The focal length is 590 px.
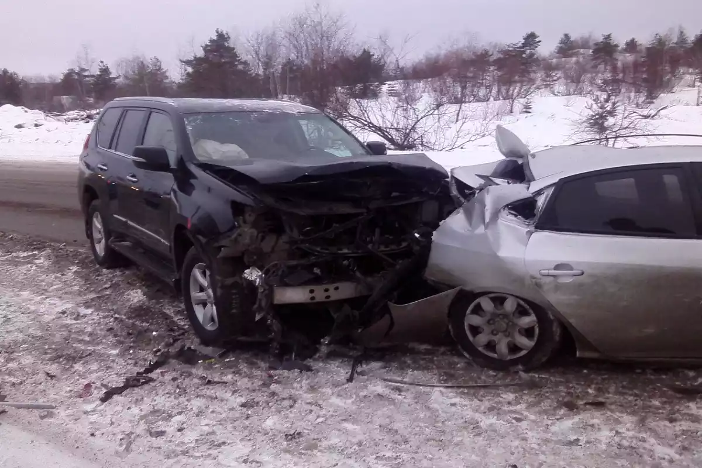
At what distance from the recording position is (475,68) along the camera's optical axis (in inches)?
918

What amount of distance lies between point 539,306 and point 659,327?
676mm

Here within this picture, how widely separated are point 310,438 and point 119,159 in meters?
3.84

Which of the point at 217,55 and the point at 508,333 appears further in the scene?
the point at 217,55

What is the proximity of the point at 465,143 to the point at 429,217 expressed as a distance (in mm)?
12747

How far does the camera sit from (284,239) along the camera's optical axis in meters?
4.07

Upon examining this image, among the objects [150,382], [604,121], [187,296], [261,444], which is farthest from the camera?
[604,121]

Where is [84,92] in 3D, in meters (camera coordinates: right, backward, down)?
(-18.51, -41.22, -9.81)

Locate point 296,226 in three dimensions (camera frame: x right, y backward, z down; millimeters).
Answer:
(-374, -4102, -51)

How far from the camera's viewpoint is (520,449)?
304cm

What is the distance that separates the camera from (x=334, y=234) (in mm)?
4152

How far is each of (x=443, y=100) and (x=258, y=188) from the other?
1746 centimetres

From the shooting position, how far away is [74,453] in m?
3.09

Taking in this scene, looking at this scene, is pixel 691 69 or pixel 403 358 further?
pixel 691 69

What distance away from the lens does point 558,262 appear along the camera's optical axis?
3578 millimetres

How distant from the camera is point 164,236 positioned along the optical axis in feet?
15.9

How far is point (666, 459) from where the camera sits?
9.59ft

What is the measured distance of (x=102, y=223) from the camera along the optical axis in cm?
636

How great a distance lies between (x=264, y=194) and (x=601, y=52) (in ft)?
105

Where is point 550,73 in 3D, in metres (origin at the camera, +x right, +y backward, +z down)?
(10.01, -29.83, -8.07)

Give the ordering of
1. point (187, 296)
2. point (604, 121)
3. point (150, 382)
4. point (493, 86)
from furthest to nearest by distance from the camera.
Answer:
point (493, 86)
point (604, 121)
point (187, 296)
point (150, 382)

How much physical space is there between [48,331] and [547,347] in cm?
379

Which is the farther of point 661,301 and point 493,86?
point 493,86
